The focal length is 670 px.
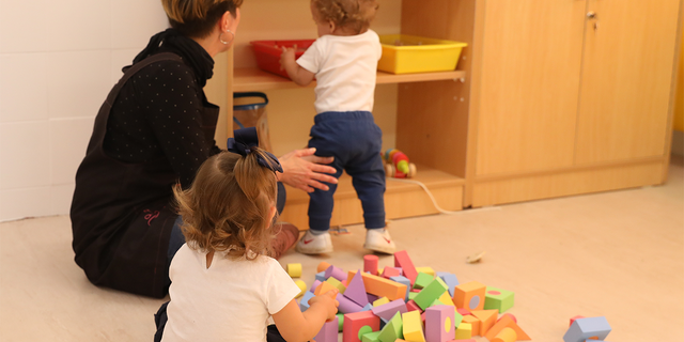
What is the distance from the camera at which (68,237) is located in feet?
7.18

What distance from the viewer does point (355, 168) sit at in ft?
7.19

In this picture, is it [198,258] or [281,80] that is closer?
[198,258]

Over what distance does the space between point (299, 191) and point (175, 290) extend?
118cm

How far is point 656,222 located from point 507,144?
62 centimetres

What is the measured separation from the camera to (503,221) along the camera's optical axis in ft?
8.15

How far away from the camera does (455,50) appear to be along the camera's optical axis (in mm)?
2457

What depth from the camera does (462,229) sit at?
7.86ft

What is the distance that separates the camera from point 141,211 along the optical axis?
5.88 ft

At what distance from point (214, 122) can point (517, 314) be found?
990 mm

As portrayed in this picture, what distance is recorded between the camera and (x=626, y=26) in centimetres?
270

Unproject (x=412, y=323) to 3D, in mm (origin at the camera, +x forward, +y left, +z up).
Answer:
(1529, -161, -350)

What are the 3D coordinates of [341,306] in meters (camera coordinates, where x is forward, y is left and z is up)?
(1.68, 0.00, -0.34)

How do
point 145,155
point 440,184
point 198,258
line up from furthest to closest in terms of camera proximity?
point 440,184 > point 145,155 > point 198,258

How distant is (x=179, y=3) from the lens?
5.69ft

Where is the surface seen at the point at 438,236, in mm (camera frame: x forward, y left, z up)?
(2314, -336, -228)

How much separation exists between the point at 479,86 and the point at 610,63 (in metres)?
0.63

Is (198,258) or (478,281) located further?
(478,281)

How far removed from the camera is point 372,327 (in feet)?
5.24

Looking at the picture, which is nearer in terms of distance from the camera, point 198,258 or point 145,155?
point 198,258

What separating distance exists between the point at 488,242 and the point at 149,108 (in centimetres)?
122

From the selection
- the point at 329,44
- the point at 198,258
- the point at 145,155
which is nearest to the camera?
the point at 198,258

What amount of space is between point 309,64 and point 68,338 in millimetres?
1071
